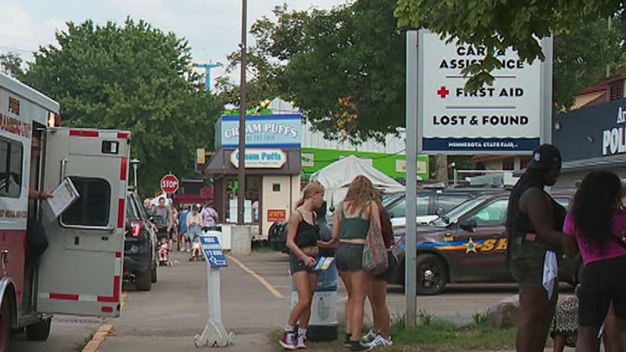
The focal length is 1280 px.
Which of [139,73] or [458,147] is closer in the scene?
[458,147]

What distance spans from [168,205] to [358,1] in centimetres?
841

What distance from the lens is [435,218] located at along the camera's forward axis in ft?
74.9

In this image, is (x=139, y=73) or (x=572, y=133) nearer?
(x=572, y=133)

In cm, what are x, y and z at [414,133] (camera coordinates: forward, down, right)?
(1398, -45, 108)

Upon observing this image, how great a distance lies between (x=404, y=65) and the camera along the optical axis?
1461 inches

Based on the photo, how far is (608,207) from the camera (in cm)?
872

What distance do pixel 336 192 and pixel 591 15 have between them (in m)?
31.4

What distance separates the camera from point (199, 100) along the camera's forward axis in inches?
2433

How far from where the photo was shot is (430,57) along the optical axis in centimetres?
1424

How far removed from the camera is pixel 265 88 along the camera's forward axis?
210 feet

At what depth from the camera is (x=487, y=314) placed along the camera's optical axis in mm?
15051

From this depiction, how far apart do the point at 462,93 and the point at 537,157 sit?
4.83 m

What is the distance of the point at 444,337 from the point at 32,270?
4342mm

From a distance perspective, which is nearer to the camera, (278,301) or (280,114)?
(278,301)

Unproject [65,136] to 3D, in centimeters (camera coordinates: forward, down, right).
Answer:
(1345, -42, -261)

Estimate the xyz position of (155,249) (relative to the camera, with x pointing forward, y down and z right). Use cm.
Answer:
(2448, 140, -303)

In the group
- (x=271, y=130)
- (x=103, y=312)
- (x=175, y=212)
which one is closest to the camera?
(x=103, y=312)

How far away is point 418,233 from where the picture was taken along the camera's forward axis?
853 inches

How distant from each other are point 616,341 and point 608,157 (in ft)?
75.3

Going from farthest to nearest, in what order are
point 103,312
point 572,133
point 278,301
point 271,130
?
1. point 271,130
2. point 572,133
3. point 278,301
4. point 103,312

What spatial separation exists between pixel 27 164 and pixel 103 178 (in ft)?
3.39

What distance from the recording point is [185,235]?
47496 millimetres
